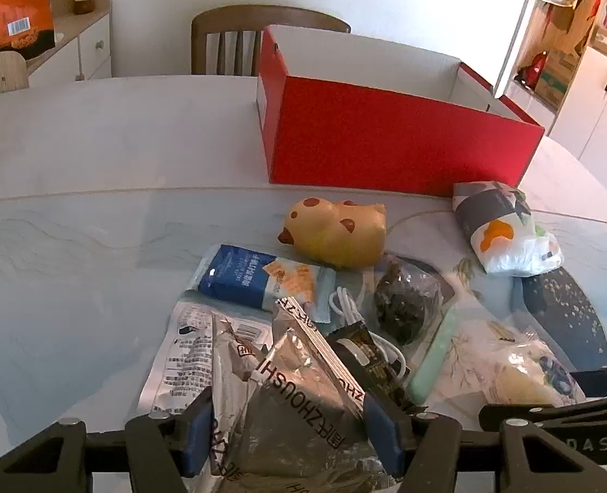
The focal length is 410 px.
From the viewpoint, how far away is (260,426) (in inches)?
4.68

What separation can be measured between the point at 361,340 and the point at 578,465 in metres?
0.168

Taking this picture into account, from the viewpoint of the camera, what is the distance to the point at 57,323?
0.761ft

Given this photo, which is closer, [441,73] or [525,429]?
[525,429]

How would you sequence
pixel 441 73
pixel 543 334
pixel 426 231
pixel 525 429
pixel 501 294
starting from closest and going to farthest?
pixel 525 429 → pixel 543 334 → pixel 501 294 → pixel 426 231 → pixel 441 73

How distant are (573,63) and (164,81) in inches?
104.66

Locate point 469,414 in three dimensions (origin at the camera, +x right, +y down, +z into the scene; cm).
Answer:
(10.8, 10.5, 23.3)

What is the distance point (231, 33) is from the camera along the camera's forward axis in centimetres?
102.1

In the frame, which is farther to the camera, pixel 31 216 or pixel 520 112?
pixel 520 112

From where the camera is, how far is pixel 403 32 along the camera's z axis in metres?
1.153

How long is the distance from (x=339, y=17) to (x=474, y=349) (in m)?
1.128

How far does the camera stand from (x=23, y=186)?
33.2 centimetres

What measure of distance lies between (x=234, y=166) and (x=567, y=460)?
372 millimetres

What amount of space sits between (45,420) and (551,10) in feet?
11.282

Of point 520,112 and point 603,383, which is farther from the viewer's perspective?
point 520,112

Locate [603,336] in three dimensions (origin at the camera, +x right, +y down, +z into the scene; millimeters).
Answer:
(290, 76, 310)

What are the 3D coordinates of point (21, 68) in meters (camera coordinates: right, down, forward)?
(-0.443, -0.303, 0.498)

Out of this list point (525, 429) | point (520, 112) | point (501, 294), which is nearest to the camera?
point (525, 429)

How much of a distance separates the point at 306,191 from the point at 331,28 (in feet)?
2.947

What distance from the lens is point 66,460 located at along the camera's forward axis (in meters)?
0.065

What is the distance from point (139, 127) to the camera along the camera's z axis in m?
0.435

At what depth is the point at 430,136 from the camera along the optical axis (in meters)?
0.362

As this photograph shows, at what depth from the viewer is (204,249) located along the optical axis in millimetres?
303
